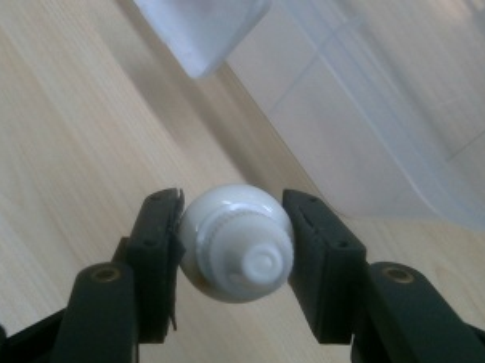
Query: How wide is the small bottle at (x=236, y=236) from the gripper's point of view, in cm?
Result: 2.6 centimeters
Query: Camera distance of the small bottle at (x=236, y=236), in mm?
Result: 77 millimeters
